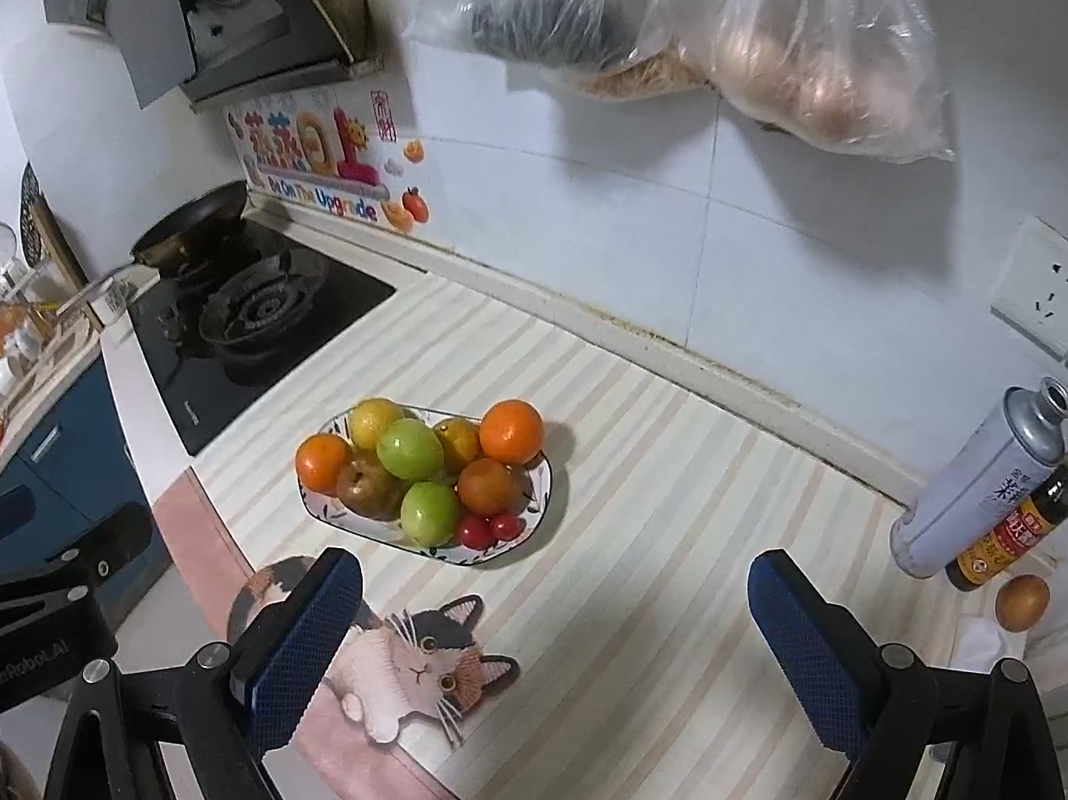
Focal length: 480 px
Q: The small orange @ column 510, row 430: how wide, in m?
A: 0.060 metres.
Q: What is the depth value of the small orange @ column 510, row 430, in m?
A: 0.442 metres.
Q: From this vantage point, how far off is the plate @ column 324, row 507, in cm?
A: 45.5 centimetres.
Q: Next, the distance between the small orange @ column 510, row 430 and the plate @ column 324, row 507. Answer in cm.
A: 21.5 centimetres.
